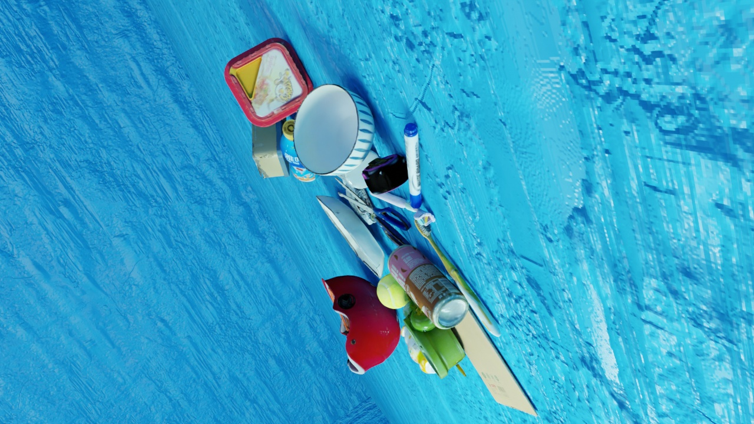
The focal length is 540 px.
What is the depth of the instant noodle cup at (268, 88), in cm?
88.5
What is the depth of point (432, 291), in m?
0.752
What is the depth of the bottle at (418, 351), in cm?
103.9
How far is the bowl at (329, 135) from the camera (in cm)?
70.9
